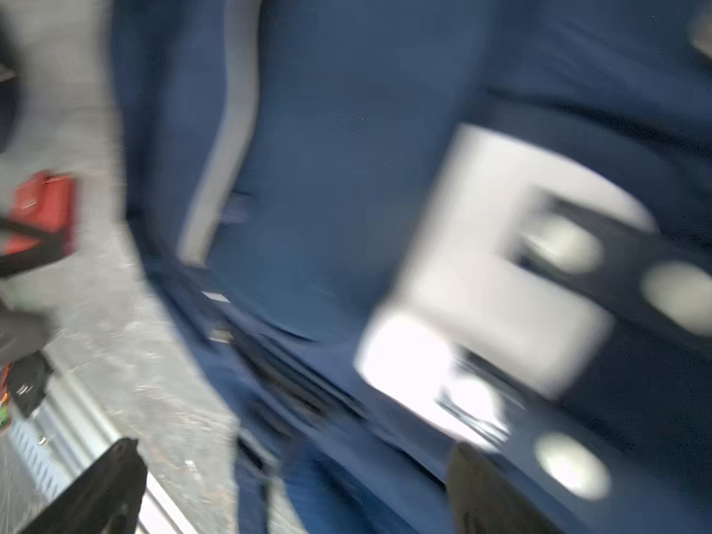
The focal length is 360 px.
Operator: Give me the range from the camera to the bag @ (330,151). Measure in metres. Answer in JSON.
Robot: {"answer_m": 0.157}
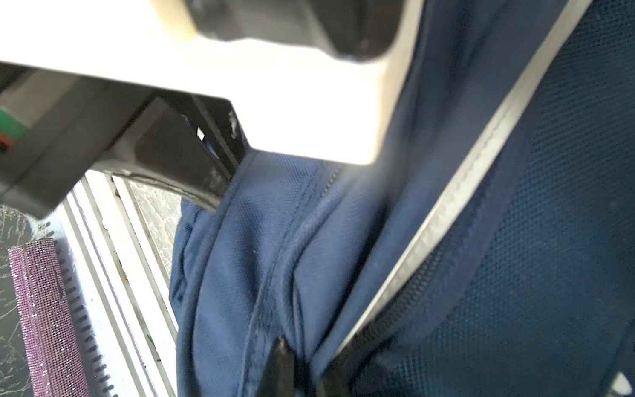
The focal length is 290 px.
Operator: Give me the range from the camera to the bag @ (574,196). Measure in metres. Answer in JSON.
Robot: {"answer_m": 0.107}
